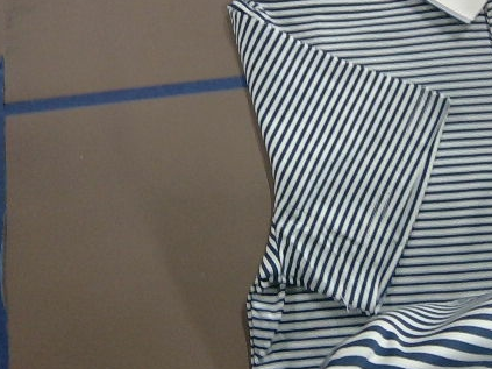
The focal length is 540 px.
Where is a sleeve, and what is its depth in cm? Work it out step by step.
Location: (351, 133)
Opposite edges: (270, 283), (339, 58)
Size in the image = √((339 − 270)² + (283 − 58)²) = 235 px
Physical size ≈ 17.5 cm
Depth = focal length × physical size / size in the image = 540 × 17.5 / 235 = 40.2 cm
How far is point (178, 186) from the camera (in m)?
0.40
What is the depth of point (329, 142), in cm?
40.1
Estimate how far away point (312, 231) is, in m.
0.39
